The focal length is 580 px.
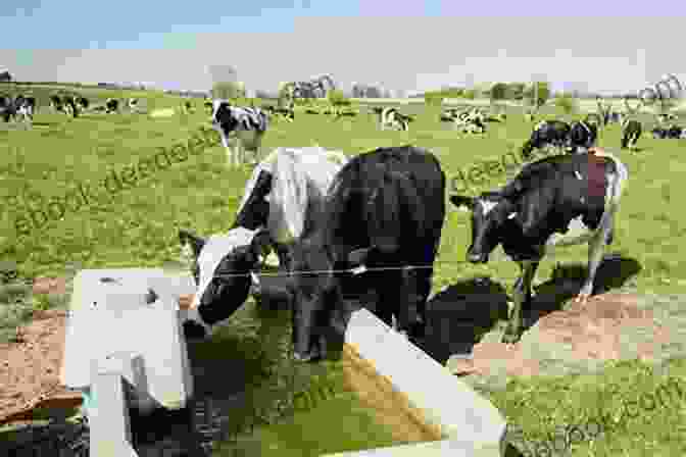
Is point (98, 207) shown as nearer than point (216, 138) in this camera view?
Yes

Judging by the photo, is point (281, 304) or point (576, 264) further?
point (576, 264)

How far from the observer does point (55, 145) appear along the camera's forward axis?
22.9 m

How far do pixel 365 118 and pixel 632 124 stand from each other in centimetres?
2234

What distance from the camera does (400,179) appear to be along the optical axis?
4977 mm

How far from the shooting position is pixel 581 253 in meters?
9.95

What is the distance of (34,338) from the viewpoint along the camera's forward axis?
232 inches

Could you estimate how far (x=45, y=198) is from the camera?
13.1 m

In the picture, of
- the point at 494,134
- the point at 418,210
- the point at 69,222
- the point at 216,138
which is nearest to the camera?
the point at 418,210

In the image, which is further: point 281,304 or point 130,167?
point 130,167

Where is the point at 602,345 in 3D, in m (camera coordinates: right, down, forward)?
(2.83, 1.27, 6.33)

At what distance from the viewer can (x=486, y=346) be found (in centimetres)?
615

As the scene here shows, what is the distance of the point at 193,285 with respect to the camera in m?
5.31

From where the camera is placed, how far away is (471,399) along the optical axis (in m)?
3.13

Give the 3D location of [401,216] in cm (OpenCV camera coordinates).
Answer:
(50, -10, 493)

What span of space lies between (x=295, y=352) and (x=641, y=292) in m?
6.11

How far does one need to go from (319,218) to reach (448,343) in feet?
8.08

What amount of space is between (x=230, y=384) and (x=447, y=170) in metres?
16.2

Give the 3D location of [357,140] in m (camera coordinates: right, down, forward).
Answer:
(0.73, -4.35, 28.62)

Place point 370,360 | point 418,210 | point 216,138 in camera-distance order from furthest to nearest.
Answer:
point 216,138, point 418,210, point 370,360

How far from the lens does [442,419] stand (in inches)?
122

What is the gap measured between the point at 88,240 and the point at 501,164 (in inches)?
626

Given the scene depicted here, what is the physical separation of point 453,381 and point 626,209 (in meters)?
12.8
